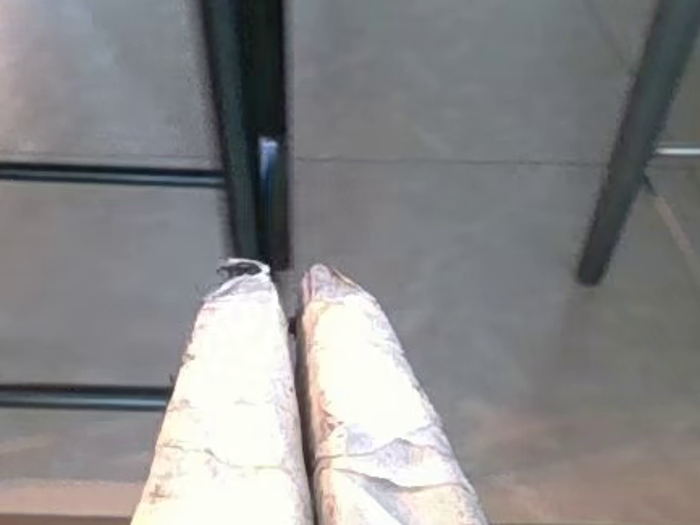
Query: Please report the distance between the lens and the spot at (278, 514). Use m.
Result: 0.096 metres.
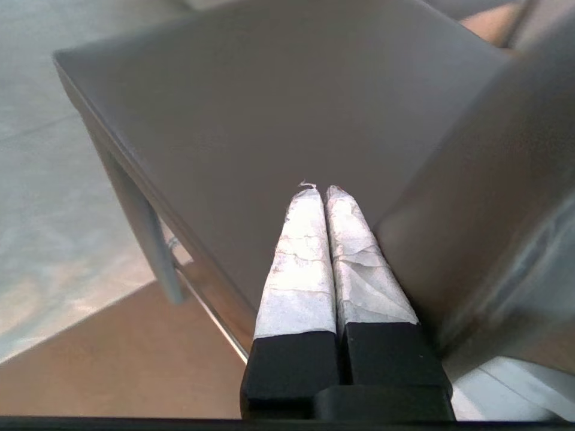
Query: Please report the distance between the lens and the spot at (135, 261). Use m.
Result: 0.896 metres.
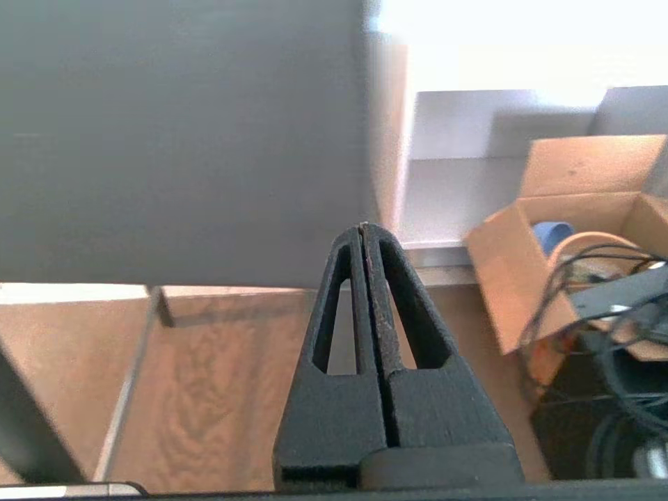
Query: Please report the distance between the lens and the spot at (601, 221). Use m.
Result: 0.929 metres.
